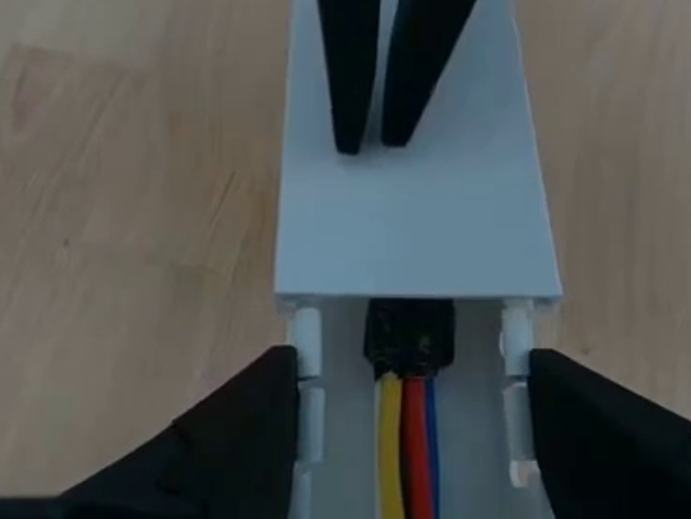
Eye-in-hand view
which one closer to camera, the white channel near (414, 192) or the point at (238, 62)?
the white channel near (414, 192)
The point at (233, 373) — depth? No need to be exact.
151 mm
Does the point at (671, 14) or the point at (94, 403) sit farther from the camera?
the point at (671, 14)
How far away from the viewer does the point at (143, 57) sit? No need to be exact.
185 mm
